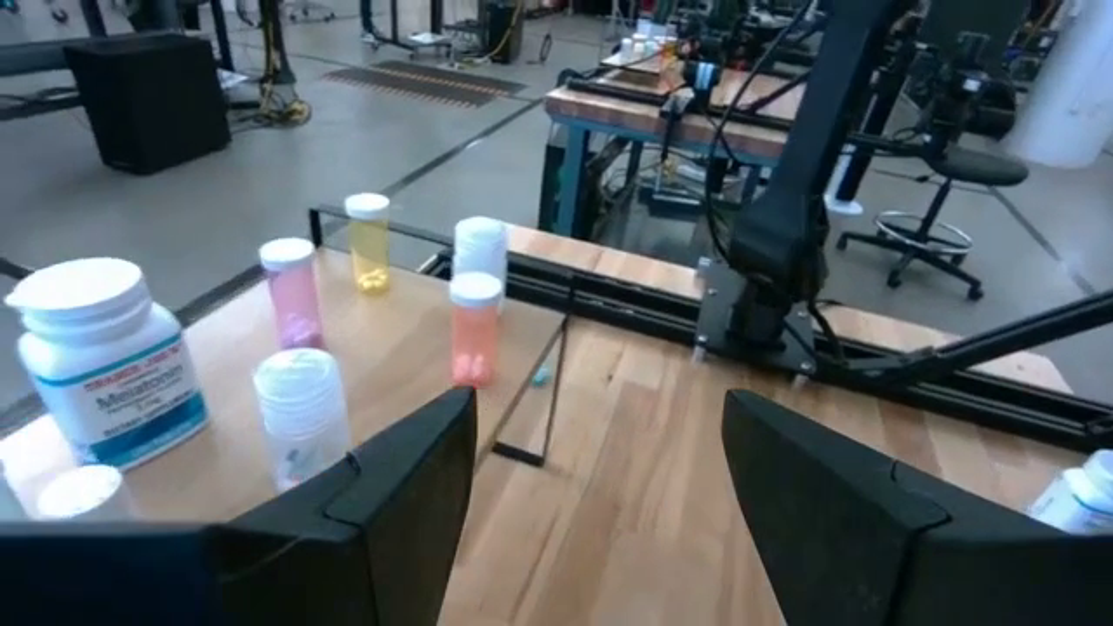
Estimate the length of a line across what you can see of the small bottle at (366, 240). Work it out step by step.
Actual size: about 6.6 cm
Endpoints: (366, 193), (366, 293)
Size in pixels = 293 - 193 = 100 px
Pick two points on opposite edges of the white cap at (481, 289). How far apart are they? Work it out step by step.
Actual size: about 2.6 cm
Endpoints: (449, 289), (501, 289)
Size in pixels = 501 - 449 = 52 px
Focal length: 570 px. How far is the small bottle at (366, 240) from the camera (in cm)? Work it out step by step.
Depth = focal length * actual size / size in pixels = 570 * 6.6 / 100 = 37.6 cm
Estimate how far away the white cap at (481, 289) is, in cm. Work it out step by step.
Depth = focal length * actual size / size in pixels = 570 * 2.6 / 52 = 28.5 cm
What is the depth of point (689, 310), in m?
0.656
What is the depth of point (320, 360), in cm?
22.7
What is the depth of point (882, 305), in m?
2.470
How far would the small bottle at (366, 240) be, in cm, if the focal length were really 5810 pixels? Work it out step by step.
Depth = focal length * actual size / size in pixels = 5810 * 6.6 / 100 = 383.5 cm
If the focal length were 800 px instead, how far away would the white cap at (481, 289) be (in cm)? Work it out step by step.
Depth = focal length * actual size / size in pixels = 800 * 2.6 / 52 = 40.0 cm
